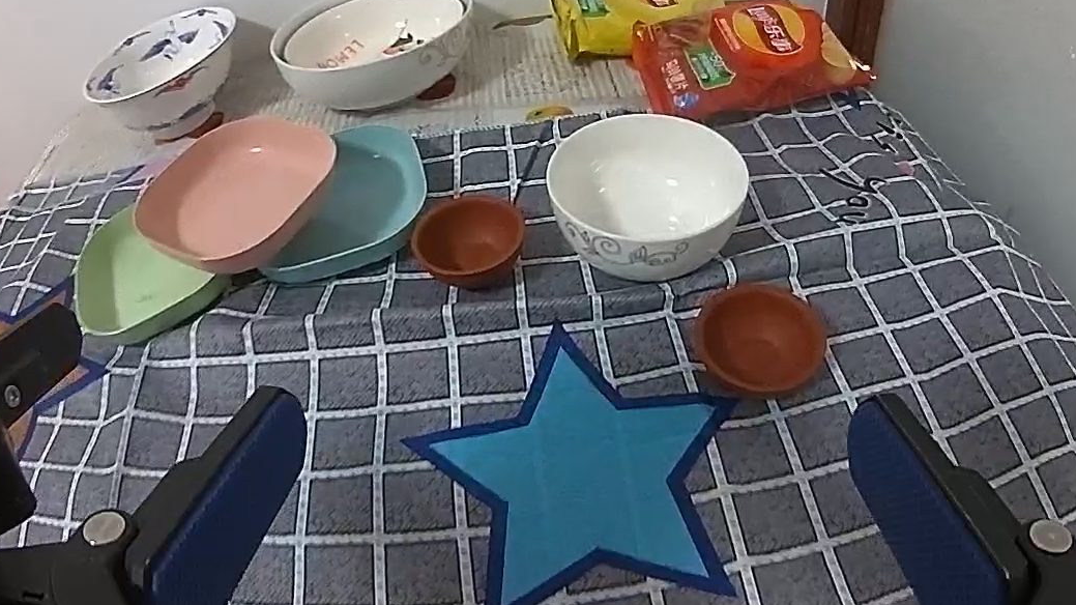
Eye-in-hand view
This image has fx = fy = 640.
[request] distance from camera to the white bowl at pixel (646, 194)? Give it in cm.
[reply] 42.5 cm
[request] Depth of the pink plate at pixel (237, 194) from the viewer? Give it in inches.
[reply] 16.6 in
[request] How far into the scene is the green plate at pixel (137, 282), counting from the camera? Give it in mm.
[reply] 410 mm
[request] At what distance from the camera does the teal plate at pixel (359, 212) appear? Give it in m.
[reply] 0.456 m
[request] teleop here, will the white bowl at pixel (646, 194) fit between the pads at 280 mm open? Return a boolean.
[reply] true
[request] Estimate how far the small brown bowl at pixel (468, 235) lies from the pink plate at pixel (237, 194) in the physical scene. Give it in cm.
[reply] 18.1 cm
